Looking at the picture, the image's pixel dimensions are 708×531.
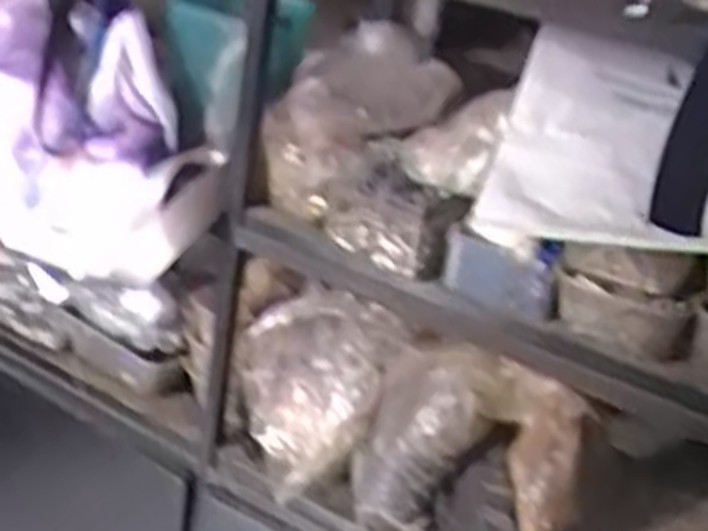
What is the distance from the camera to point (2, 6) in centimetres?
101.9

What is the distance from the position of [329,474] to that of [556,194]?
16.84 inches

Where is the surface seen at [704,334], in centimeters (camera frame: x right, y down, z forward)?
(25.0, 5.0, 78.9)

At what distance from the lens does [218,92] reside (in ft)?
3.373

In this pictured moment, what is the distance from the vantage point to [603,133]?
2.588ft

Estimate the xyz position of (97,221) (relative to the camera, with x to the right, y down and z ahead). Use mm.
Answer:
(-242, -42, 1010)

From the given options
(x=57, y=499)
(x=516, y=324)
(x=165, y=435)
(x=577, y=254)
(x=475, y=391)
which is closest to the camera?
(x=577, y=254)

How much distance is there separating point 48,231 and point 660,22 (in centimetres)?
60.8

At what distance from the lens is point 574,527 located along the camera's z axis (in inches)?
37.02

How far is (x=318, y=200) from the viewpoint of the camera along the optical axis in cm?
92.7

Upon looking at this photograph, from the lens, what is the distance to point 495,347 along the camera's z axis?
914mm

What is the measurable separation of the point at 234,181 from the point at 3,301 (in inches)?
16.43

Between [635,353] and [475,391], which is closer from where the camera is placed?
[635,353]

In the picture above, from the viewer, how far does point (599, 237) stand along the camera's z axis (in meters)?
0.725

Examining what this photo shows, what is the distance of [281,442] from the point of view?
40.24 inches

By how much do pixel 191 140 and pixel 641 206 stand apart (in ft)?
1.460

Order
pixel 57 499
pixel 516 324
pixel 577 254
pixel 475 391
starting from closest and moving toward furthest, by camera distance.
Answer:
pixel 577 254 → pixel 516 324 → pixel 475 391 → pixel 57 499

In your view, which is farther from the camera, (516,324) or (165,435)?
(165,435)

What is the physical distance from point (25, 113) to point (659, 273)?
59.0 cm

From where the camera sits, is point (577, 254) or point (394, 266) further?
point (394, 266)

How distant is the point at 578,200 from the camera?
30.22 inches

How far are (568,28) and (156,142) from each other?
0.414 m

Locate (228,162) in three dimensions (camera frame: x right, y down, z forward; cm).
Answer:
(-11.2, -9.2, 95.8)
